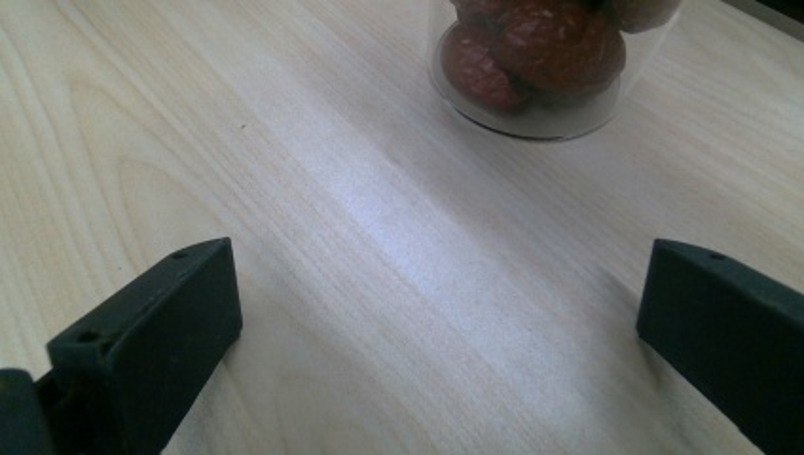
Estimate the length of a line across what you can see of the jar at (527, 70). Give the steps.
True size ≈ 5.8 cm
Opposite edges: (431, 70), (639, 70)
Apparent size = 639 - 431 = 208 px
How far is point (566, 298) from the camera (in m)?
0.100
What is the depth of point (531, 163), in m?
0.118
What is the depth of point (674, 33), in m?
0.143
